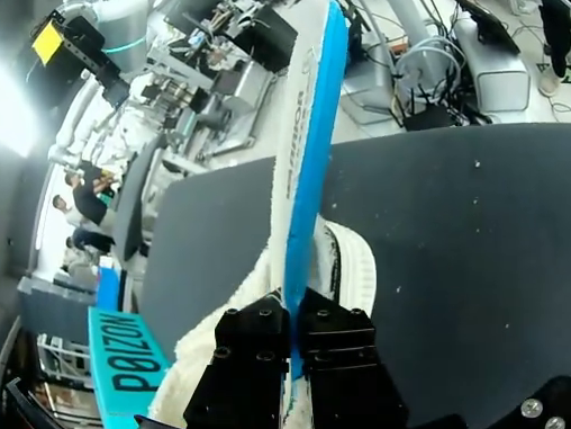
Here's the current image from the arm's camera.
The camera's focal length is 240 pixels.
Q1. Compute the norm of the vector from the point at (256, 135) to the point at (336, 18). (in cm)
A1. The straight-line distance between the point at (256, 135) and the point at (336, 18) is 177.8 cm.

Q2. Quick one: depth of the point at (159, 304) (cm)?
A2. The camera is separated from the point at (159, 304) by 43.5 cm.

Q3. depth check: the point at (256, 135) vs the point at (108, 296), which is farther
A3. As for the point at (256, 135) and the point at (108, 296), the farther away is the point at (256, 135).

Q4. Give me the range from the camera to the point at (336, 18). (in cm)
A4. From the lens, the point at (336, 18) is about 6.0 cm away.

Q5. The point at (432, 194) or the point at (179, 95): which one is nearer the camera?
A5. Between the point at (179, 95) and the point at (432, 194), the nearer to the camera turns out to be the point at (432, 194).

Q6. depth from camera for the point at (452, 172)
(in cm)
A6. The distance between the lens and the point at (452, 172) is 14.1 cm.

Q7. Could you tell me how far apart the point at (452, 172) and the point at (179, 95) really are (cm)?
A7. The segment joining the point at (452, 172) and the point at (179, 95) has a length of 375.5 cm.

